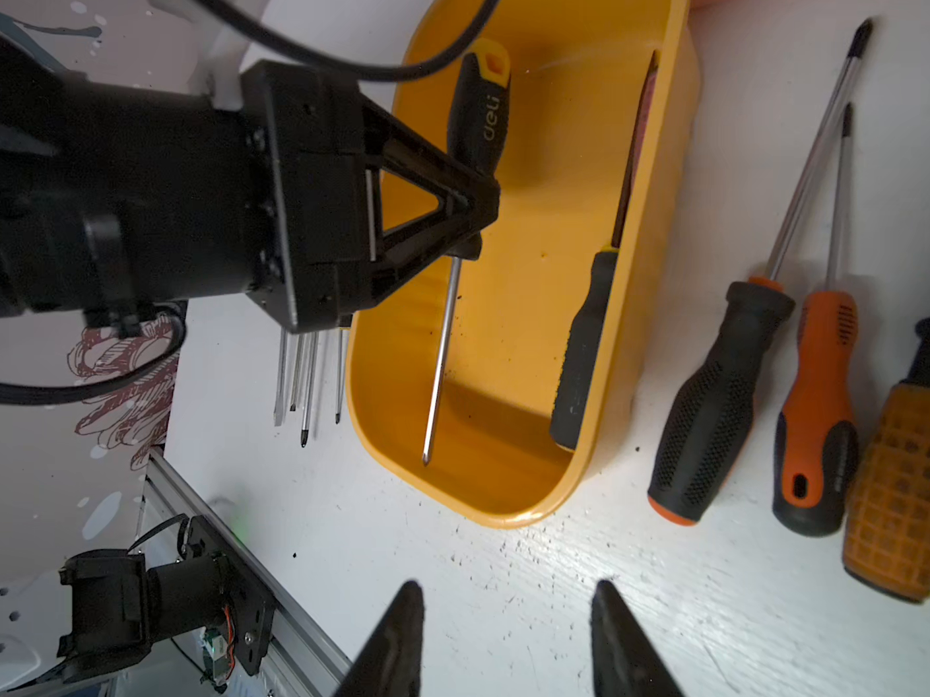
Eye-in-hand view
Is the orange-and-black screwdriver located at <817, 439> to your left, gripper-wise?
a. No
b. Yes
a.
What's the forward offset of the orange-and-black screwdriver located at <817, 439> from the fingertips along the tool axis?
a. 0.136 m
b. 0.046 m
c. 0.066 m
d. 0.095 m
c.
